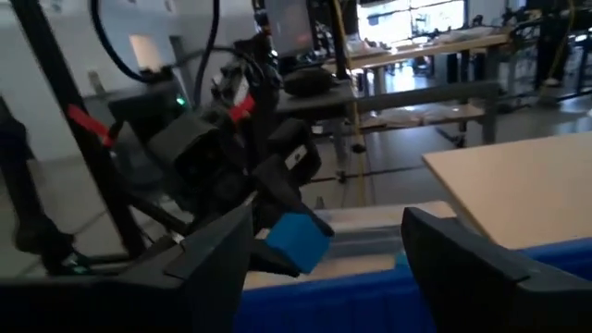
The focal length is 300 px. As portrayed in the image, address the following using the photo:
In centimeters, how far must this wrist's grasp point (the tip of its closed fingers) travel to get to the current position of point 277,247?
10.4

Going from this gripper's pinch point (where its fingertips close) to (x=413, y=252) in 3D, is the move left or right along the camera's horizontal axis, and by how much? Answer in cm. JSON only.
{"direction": "right", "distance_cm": 2.6}

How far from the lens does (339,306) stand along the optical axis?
0.968ft

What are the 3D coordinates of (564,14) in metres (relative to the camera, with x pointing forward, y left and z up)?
(3.124, -2.776, 1.602)

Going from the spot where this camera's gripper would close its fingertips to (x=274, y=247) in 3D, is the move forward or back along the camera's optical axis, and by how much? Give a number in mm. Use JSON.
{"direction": "forward", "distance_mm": 96}

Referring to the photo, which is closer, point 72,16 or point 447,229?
point 447,229

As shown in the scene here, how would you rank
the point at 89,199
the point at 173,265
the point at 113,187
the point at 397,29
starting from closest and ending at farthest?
the point at 173,265, the point at 113,187, the point at 89,199, the point at 397,29

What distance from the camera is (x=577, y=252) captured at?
0.262 metres

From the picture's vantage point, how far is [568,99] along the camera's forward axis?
3192 mm

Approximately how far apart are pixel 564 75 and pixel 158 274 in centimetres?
454.7

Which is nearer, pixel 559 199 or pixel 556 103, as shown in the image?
pixel 559 199

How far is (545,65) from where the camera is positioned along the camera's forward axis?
3359 millimetres

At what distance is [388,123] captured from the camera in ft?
7.628

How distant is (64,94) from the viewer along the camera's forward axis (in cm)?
56.4

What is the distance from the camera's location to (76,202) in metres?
2.717

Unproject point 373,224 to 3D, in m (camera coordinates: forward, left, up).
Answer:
(0.623, -0.153, -0.118)

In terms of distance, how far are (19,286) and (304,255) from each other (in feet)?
0.591

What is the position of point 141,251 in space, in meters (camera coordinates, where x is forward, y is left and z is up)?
(0.703, 0.373, -0.197)

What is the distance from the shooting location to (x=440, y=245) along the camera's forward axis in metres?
0.081

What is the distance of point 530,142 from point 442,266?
3.959ft

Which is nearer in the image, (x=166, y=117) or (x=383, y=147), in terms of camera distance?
(x=166, y=117)

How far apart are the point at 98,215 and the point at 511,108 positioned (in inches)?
166.10

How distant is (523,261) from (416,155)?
9.435 feet

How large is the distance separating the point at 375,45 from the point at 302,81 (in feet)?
5.605

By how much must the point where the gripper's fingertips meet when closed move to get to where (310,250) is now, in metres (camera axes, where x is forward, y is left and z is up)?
(0.099, 0.003, -0.039)

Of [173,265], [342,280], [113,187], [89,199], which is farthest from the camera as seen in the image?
[89,199]

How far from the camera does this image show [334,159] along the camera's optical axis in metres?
2.868
